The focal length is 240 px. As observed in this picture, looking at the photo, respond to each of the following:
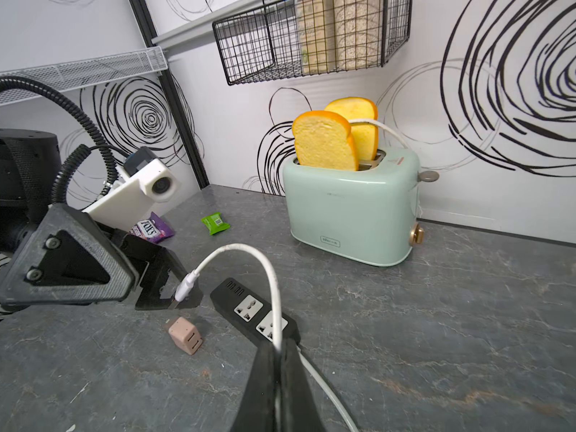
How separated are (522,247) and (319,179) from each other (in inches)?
13.89

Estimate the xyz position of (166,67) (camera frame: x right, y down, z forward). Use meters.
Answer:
(-0.356, -0.405, 0.688)

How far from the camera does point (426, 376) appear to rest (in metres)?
0.289

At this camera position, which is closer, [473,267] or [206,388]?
[206,388]

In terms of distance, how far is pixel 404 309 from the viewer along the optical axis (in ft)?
1.178

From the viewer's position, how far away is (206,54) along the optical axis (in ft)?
2.066

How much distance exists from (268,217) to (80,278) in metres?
0.455

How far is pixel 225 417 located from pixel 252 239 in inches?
12.60

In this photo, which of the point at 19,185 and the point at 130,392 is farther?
the point at 130,392

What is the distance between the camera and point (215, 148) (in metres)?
0.798

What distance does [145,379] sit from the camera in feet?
1.091

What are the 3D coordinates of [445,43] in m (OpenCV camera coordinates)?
(0.244, -0.251, 0.388)

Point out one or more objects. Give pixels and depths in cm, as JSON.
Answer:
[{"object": "pinkish plug adapter", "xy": [185, 335], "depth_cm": 33.4}, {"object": "black power strip", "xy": [255, 314], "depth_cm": 35.6}]

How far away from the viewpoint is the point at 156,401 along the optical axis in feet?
1.009

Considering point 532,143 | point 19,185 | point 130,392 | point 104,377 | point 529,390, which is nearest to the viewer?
point 19,185

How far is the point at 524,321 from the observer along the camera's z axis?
12.73 inches

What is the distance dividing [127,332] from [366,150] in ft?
1.628

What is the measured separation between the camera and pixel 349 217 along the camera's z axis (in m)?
0.390
